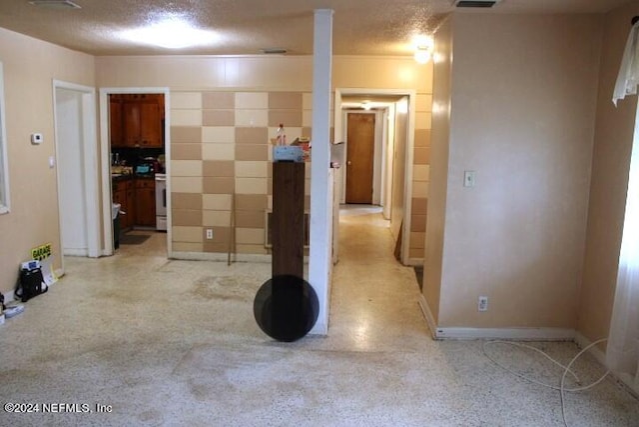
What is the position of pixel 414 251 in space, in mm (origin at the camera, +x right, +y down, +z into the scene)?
(1122, 446, 5598)

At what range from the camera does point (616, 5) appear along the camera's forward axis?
304 cm

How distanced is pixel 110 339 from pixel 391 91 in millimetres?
3736

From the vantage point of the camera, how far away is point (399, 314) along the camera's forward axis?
4.07m

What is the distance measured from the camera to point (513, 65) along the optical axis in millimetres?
3312

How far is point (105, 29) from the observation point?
13.4ft

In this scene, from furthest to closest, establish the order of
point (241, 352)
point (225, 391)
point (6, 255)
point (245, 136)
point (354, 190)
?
point (354, 190)
point (245, 136)
point (6, 255)
point (241, 352)
point (225, 391)

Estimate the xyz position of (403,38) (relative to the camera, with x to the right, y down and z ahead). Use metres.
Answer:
(0.76, -1.57, 4.26)

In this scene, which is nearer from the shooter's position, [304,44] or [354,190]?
[304,44]

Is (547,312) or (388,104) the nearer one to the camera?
(547,312)

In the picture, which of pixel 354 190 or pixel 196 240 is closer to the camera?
pixel 196 240

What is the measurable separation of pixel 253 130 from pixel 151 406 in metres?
3.52

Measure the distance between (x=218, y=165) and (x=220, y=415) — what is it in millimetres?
3524

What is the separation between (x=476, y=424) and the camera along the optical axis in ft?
8.13

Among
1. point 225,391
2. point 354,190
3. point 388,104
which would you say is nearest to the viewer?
point 225,391

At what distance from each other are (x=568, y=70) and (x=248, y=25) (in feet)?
7.99

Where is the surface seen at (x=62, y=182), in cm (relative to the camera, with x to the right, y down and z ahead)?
(-305, -37, 565)

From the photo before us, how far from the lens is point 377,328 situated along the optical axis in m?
3.76

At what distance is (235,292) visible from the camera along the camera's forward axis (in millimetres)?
4555

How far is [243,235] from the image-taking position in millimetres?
5656

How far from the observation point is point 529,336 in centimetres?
354

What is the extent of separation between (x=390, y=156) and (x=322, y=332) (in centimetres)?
559

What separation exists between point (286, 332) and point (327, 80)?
5.92ft
